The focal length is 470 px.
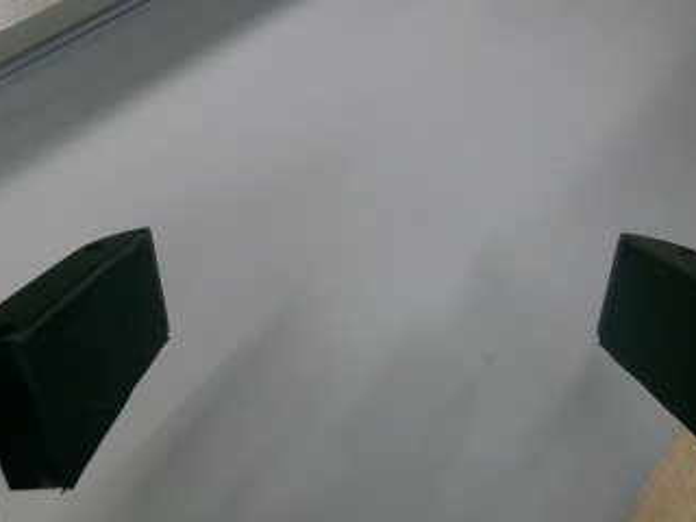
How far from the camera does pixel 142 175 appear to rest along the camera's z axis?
0.505 ft

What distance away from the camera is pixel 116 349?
7.6cm

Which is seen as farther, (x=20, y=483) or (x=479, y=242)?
(x=479, y=242)

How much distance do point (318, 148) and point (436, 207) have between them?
0.045 m

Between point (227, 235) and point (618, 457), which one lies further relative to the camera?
point (227, 235)

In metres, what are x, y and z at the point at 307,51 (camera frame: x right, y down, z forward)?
(-0.016, -0.082, 0.184)

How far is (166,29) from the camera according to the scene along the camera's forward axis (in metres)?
0.190

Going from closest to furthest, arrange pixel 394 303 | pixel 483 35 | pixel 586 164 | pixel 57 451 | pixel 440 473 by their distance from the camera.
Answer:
1. pixel 57 451
2. pixel 440 473
3. pixel 394 303
4. pixel 586 164
5. pixel 483 35

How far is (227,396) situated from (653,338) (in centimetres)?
9.4

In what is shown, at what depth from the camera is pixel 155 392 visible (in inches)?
4.73

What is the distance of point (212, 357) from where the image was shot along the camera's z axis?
0.125m

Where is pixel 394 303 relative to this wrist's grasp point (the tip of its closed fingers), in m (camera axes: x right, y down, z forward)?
(0.003, 0.010, 0.022)

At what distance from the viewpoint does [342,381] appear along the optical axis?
12.2cm

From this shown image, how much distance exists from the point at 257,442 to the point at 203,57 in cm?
14.4

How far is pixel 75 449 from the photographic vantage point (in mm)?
67

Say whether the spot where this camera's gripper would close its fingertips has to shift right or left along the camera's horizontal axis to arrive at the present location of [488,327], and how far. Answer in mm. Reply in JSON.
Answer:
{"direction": "right", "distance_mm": 28}

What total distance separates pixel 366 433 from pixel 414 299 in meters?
0.039

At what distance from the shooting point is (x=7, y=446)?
61mm

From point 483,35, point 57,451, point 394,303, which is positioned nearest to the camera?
point 57,451

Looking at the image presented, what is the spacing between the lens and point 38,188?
0.151m

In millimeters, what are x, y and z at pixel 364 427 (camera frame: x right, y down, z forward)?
(4, 41, 116)

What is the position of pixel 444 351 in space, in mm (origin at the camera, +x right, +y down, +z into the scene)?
(26, 24, 126)

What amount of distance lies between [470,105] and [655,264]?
4.52 inches

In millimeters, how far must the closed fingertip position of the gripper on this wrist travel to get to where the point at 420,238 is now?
36

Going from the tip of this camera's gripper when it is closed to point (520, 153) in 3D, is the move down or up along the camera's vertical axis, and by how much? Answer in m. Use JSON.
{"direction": "up", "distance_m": 0.039}

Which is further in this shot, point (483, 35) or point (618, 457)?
point (483, 35)

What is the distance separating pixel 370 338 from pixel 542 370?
4.6 centimetres
